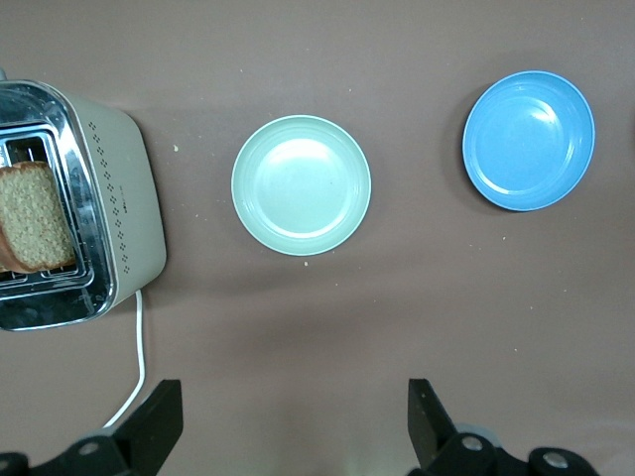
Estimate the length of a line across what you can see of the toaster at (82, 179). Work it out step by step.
Actual size ≈ 23.9 cm
Edges: (82, 98), (82, 320)
Apparent size = 320 - 98 = 222 px
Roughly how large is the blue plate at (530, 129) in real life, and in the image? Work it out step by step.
Actual size ≈ 19.9 cm
Edges: (478, 190), (578, 90)
Apparent size = √((578 - 478)² + (190 - 90)²) = 141 px
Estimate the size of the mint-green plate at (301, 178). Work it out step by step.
Actual size ≈ 20.0 cm
Edges: (301, 116), (301, 255)
Apparent size = 255 - 116 = 139 px
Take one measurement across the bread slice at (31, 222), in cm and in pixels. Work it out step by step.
Actual size ≈ 10.5 cm
Edges: (22, 162), (39, 269)
Apparent size = √((39 - 22)² + (269 - 162)²) = 108 px
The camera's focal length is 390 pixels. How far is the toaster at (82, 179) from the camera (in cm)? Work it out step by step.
Depth = focal length · actual size / apparent size = 390 · 23.9 / 222 = 42.0 cm
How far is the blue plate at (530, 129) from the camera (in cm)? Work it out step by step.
Depth = focal length · actual size / apparent size = 390 · 19.9 / 141 = 55.0 cm
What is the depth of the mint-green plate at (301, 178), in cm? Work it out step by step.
Depth = focal length · actual size / apparent size = 390 · 20.0 / 139 = 56.1 cm
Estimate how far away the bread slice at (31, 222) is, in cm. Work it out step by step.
Depth = focal length · actual size / apparent size = 390 · 10.5 / 108 = 37.9 cm
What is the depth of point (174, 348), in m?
0.606
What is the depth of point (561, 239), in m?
0.608
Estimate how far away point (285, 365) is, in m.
0.621
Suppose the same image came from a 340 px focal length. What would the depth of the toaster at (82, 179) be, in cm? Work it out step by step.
Depth = focal length · actual size / apparent size = 340 · 23.9 / 222 = 36.6 cm
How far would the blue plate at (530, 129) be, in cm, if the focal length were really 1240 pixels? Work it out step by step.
Depth = focal length · actual size / apparent size = 1240 · 19.9 / 141 = 175.0 cm
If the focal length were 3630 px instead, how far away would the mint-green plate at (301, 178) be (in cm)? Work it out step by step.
Depth = focal length · actual size / apparent size = 3630 · 20.0 / 139 = 522.3 cm
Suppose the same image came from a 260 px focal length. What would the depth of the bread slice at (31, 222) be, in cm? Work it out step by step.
Depth = focal length · actual size / apparent size = 260 · 10.5 / 108 = 25.3 cm
